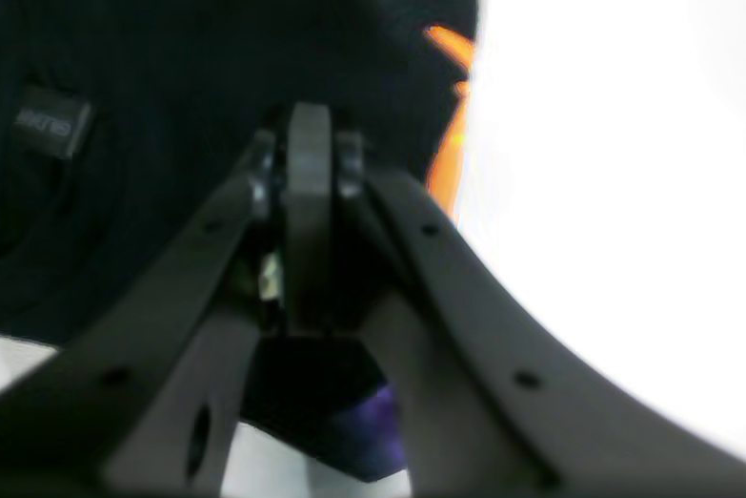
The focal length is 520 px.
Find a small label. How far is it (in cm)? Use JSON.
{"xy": [55, 115], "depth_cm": 22.3}
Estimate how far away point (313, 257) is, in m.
0.10
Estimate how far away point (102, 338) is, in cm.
6.3
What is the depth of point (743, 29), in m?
0.15
